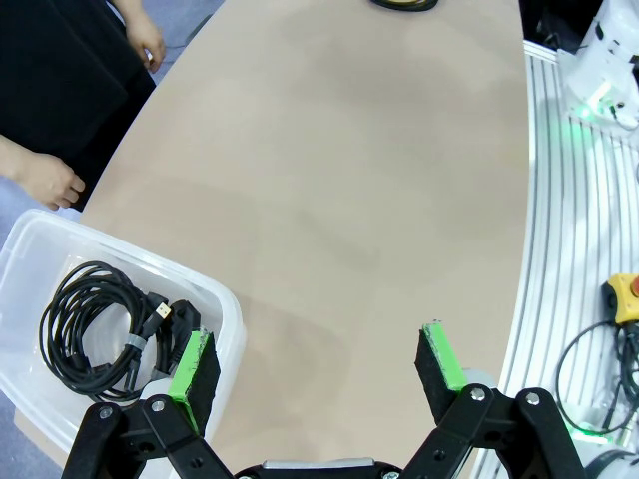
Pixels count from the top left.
Give me the depth of the spot at pixel 450,77.
490 millimeters.
The spot at pixel 140,349 — depth?
305 millimeters.
Need depth of the spot at pixel 584,380 from the camera.
449 millimeters.
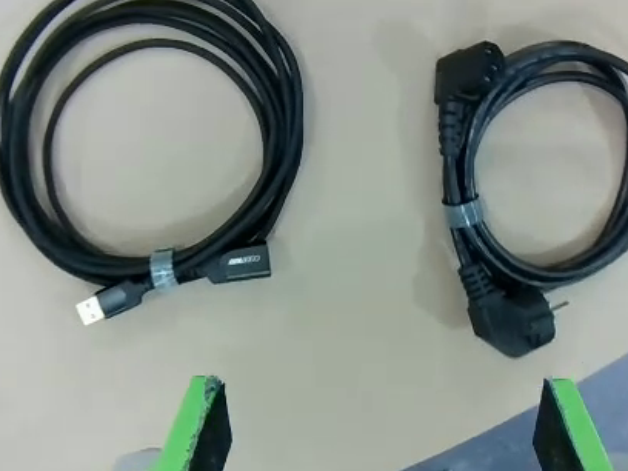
Give me the depth of the spot at pixel 157,133.
265 millimeters.
The spot at pixel 294,462 — depth?
322 millimeters.
Need depth of the spot at pixel 137,17 from the camera.
242 millimeters.
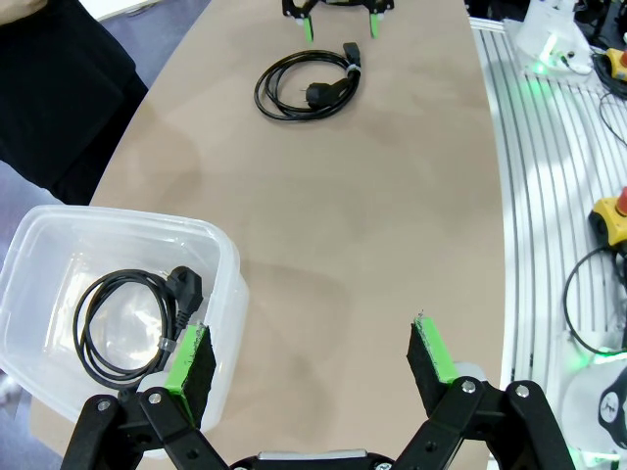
Give me the depth of the spot at pixel 82,49.
519 millimeters.
The bin at 148,220 — depth?
320 millimeters.
Need depth of the spot at pixel 435,209 from the camera.
400 millimeters.
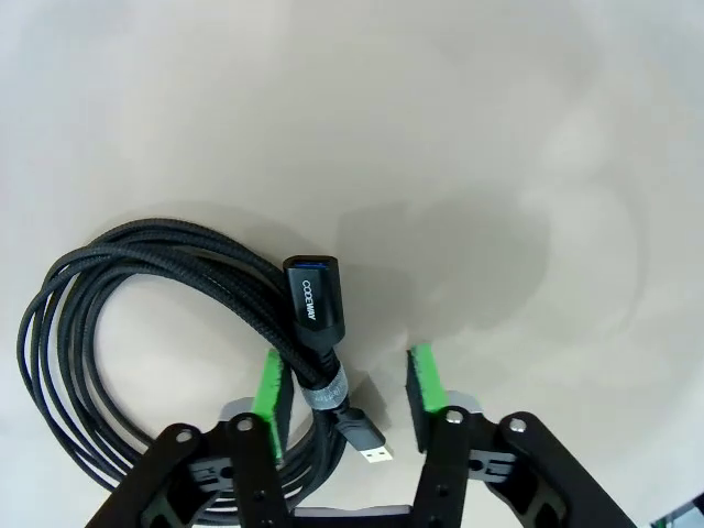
Give me the depth of the spot at pixel 173,272.
132 millimeters.
The spot at pixel 451,248 — depth?
147 millimeters.
Need depth of the spot at pixel 155,85 from the camera.
122 millimeters.
